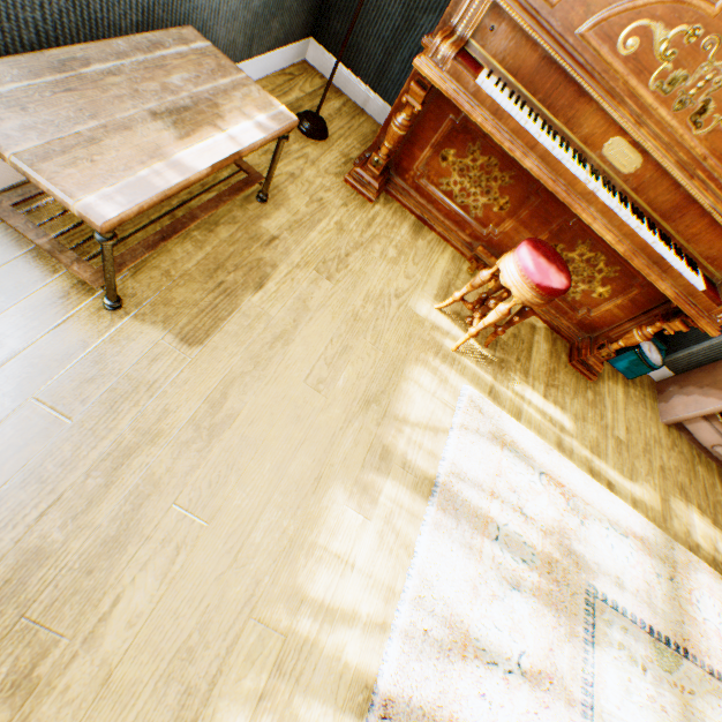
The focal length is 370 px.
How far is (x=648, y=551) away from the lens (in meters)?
2.51

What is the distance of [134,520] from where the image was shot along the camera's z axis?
4.28ft

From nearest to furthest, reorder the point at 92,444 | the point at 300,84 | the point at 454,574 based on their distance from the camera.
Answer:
the point at 92,444 → the point at 454,574 → the point at 300,84

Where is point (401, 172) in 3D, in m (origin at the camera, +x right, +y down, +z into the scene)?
(0.31, -1.44, 2.80)

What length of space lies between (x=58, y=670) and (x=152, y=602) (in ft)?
0.86

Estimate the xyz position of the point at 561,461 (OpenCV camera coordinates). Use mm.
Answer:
(1337, 673, 2476)

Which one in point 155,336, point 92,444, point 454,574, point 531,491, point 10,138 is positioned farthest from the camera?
point 531,491

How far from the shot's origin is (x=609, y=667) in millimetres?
1944

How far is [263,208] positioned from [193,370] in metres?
1.15

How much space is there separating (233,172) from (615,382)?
354cm

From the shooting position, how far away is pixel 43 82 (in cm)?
124

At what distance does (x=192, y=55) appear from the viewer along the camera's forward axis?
65.2 inches

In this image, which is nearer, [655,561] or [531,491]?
[531,491]

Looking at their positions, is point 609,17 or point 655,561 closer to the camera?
point 609,17

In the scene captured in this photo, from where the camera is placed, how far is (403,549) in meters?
1.73

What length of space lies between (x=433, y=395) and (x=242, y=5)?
254cm

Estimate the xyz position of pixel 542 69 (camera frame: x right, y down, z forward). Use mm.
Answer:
(996, -1598, 2016)

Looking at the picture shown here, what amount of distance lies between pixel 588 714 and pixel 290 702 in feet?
4.92

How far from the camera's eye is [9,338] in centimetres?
136

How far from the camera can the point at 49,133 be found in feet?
3.84

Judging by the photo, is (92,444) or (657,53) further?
(657,53)

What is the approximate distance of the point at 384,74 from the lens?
307 centimetres

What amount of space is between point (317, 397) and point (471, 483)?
3.20 feet
